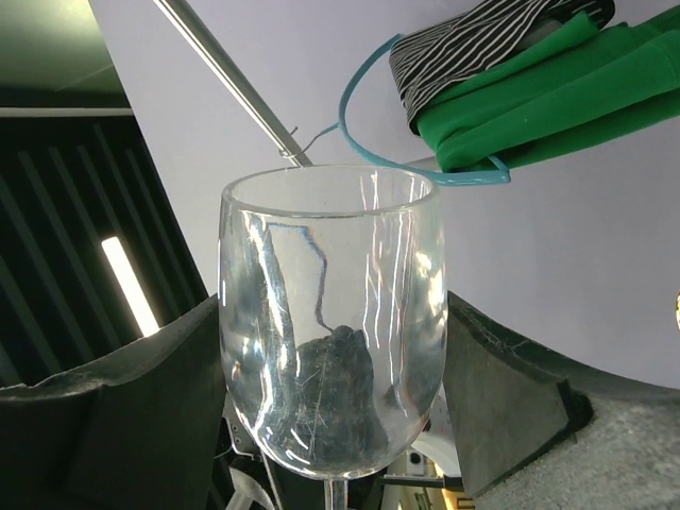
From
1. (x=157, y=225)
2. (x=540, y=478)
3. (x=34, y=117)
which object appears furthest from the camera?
(x=157, y=225)

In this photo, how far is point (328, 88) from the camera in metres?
0.683

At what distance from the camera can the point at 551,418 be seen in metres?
0.069

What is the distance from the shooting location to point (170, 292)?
2.437m

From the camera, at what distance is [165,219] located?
8.216ft

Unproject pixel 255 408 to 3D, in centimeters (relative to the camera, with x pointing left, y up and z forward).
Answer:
(2.1, -3.9, 10.5)

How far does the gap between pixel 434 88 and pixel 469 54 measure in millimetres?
47

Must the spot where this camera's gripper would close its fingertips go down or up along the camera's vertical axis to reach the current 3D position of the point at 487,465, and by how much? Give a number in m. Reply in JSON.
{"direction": "down", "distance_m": 0.033}

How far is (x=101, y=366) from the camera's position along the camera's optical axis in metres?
0.083

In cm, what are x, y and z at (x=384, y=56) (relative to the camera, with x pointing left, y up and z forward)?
(-7.0, 31.3, 64.8)

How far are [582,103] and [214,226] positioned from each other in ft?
2.224

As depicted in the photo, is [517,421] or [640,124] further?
[640,124]

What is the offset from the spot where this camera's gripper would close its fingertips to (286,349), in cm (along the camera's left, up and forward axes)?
(1.1, -0.5, -5.1)

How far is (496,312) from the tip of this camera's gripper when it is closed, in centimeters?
67.5

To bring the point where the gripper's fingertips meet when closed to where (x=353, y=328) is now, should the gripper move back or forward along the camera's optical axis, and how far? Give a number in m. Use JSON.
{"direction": "back", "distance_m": 0.052}

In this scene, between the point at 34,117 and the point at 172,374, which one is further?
the point at 34,117

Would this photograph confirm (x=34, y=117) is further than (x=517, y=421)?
Yes

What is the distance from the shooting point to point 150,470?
80 millimetres

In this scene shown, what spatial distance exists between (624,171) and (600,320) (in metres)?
0.257

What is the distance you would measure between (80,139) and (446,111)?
7.622 feet

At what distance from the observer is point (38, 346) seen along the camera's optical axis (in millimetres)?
1789

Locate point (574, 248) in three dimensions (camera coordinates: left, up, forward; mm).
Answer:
(-390, 14, 685)

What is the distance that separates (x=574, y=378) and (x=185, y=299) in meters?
2.658

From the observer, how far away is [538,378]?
7.6 cm

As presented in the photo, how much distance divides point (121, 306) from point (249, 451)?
85.25 inches

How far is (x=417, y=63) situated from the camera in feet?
1.387

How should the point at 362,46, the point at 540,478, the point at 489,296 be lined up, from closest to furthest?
the point at 540,478 → the point at 362,46 → the point at 489,296
